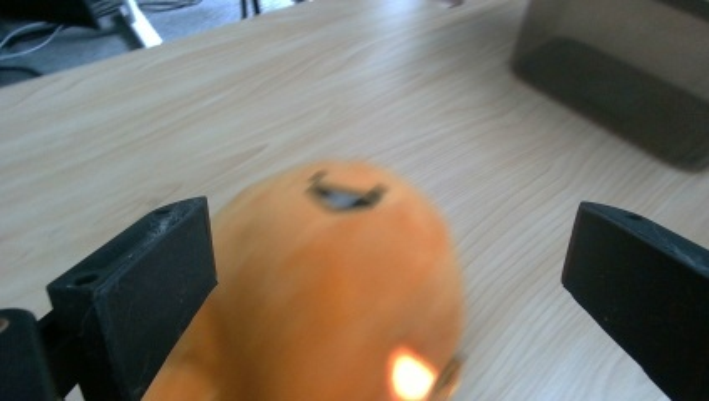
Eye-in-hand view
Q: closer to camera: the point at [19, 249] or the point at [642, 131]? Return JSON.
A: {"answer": "point at [19, 249]"}
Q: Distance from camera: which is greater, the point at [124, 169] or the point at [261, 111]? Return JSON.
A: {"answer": "point at [261, 111]"}
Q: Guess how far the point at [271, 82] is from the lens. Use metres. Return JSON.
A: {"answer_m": 0.344}
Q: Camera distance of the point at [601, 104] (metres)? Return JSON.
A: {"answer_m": 0.343}
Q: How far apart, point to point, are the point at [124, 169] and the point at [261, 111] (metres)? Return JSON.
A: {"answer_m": 0.117}
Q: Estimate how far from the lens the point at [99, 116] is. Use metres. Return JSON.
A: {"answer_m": 0.309}
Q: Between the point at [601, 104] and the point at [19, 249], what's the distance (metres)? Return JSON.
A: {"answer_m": 0.482}
